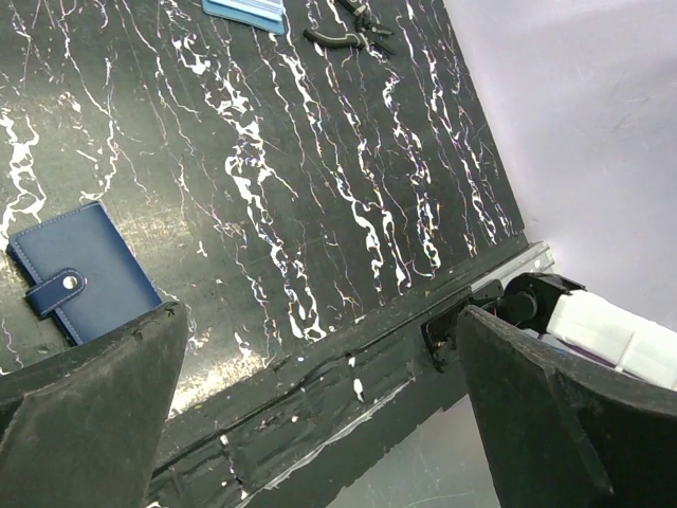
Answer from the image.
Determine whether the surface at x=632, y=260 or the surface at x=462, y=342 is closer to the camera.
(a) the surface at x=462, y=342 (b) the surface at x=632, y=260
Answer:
(a)
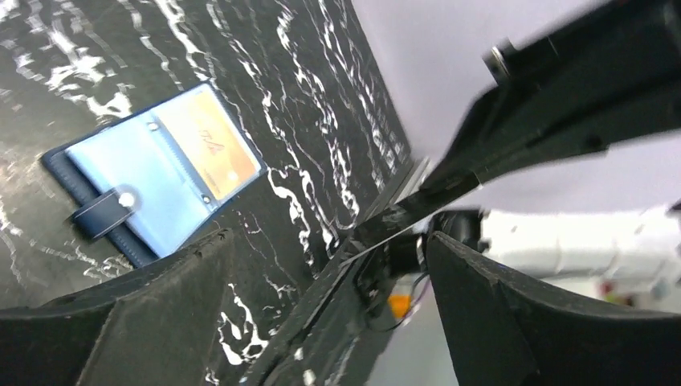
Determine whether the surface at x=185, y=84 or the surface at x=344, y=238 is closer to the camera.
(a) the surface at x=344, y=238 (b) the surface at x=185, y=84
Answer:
(b)
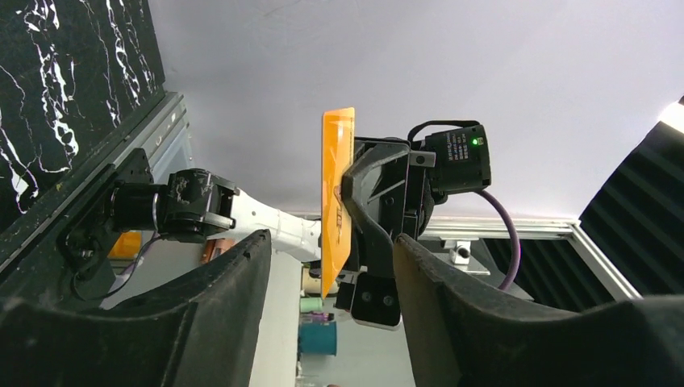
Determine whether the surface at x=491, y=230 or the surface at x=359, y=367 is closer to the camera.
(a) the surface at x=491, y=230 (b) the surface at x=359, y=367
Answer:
(a)
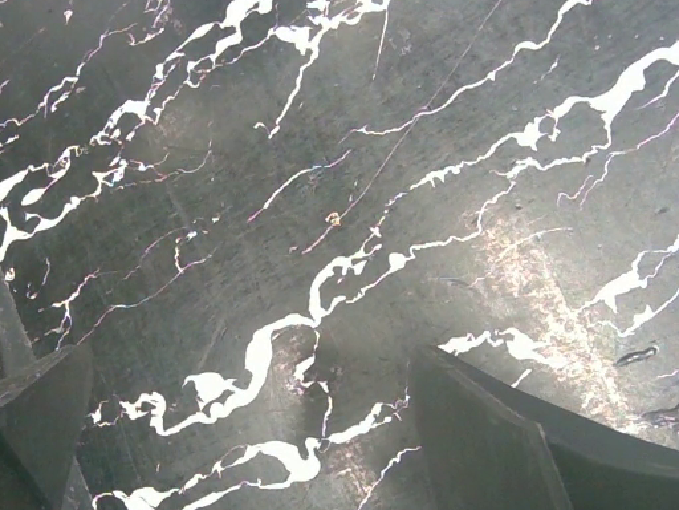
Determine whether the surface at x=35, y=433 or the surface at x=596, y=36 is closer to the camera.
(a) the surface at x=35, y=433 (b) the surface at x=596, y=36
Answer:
(a)
